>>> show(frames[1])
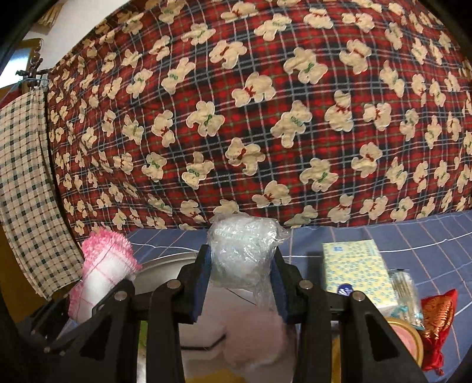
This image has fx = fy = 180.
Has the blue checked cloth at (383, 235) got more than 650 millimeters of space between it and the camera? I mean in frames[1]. Nope
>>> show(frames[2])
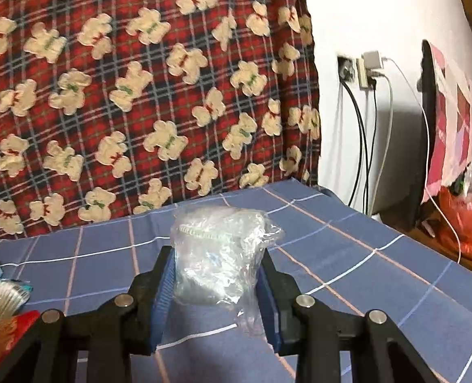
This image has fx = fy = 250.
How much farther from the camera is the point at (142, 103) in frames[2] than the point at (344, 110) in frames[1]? 130 millimeters
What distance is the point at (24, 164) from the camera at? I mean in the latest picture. 305 millimeters
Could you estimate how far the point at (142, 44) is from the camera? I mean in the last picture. 349 millimeters
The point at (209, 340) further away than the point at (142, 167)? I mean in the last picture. Nope
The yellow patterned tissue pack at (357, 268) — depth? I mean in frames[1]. 185 millimeters
